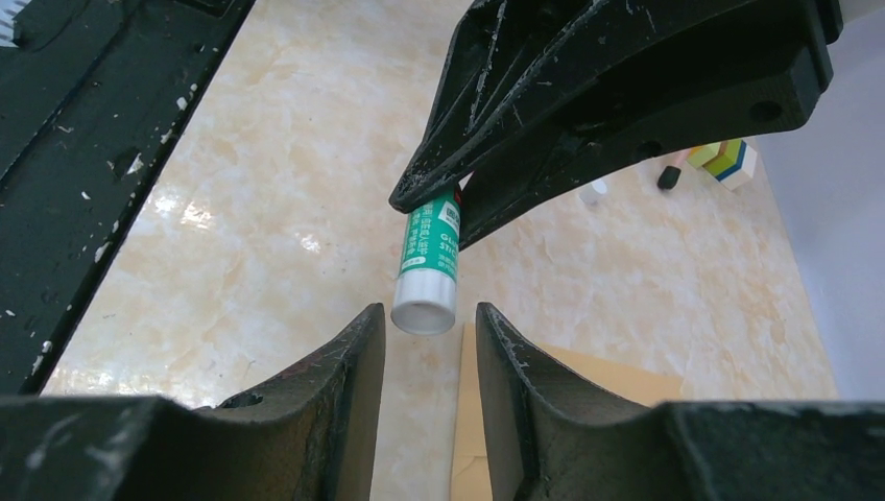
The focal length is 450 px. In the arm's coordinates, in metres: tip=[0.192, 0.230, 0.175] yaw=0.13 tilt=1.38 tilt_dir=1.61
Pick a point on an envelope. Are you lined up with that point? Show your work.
Envelope: pixel (643, 386)
Going straight down, the gripper lands at: (430, 315)
Gap right in the image ≈ 0.273 m
Gap up in the image ≈ 0.032 m (as if seen from straight overhead; perspective puts the point's pixel below the landing spot)
Image right, in the arm's axes = (cos(yaw), sin(yaw)) = (cos(0.13), sin(0.13)) = (0.992, 0.130)
Image up, in the arm's axes = (-sin(yaw), cos(yaw)) = (-0.130, 0.992)
Move = gap right × image right + gap up × image up = 0.273 × (0.992, 0.130) + 0.032 × (-0.130, 0.992) = (0.267, 0.067) m
Target = tip + move = (0.192, 0.230) + (0.267, 0.067) = (0.459, 0.297) m
Length of the move = √(0.267² + 0.067²) = 0.275 m
Lined up (within 0.02 m)? 0.275 ≥ 0.02, so no
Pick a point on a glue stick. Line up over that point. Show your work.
Glue stick: pixel (425, 297)
Going straight down, the gripper lands at: (430, 315)
Gap right in the image ≈ -0.009 m
Gap up in the image ≈ -0.002 m
Image right, in the arm's axes = (cos(yaw), sin(yaw)) = (cos(0.13), sin(0.13)) = (0.992, 0.130)
Image up, in the arm's axes = (-sin(yaw), cos(yaw)) = (-0.130, 0.992)
Move = gap right × image right + gap up × image up = -0.009 × (0.992, 0.130) + (-0.002) × (-0.130, 0.992) = (-0.009, -0.003) m
Target = tip + move = (0.192, 0.230) + (-0.009, -0.003) = (0.183, 0.227) m
Length of the move = √((-0.009)² + (-0.003)²) = 0.009 m
Lined up already (within 0.02 m)? 0.009 < 0.02, so yes
